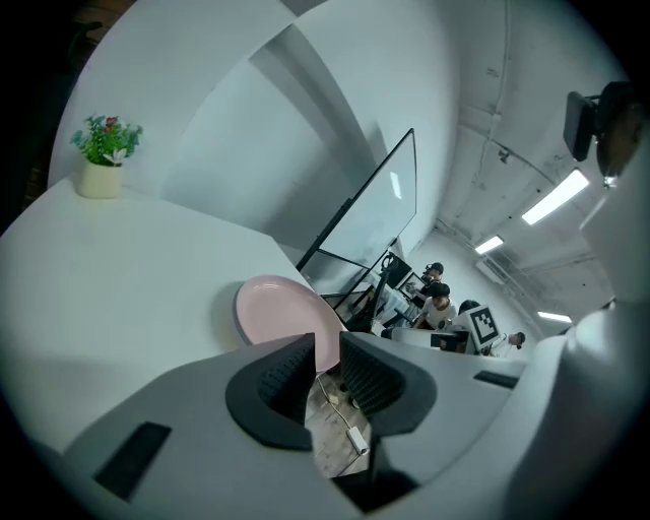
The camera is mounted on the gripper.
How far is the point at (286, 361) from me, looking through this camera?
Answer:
0.07 m.
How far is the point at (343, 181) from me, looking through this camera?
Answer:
1.04 m.
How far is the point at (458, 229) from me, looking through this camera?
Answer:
3.74 m.
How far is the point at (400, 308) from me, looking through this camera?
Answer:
2.08 m.
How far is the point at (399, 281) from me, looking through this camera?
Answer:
2.44 m.
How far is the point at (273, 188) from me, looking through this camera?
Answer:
0.76 m.
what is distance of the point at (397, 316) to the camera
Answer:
Around 1.50 m.
